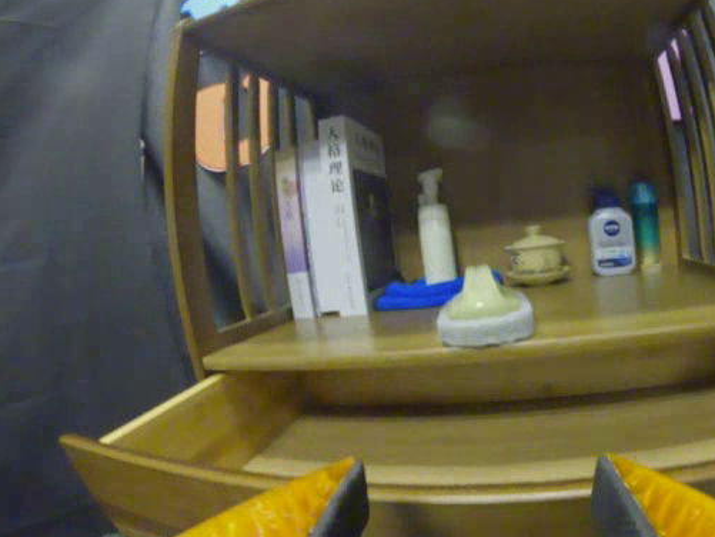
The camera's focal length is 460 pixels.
Query: Quick one: how much further out is the surface at [234, 124] than the surface at [404, 532]?
Result: 35.2 cm
Query: Depth to the surface at [230, 303], please.
Result: 121.2 cm
Query: Estimate the camera's range to the surface at [630, 36].
Result: 43.1 cm
Query: The surface at [557, 99] and the surface at [269, 39]: which one is nearer to the camera?
Result: the surface at [269, 39]
Query: How far is the surface at [230, 303] away from the surface at [234, 124]?
Result: 79.6 cm
Query: The surface at [358, 414] — depth?
Result: 48.6 cm
Query: Estimate the true distance between the surface at [630, 36] and the surface at [358, 414].
Result: 62.0 cm
Query: what's the real distance the surface at [404, 532] to the surface at [557, 99]
Result: 64.2 cm
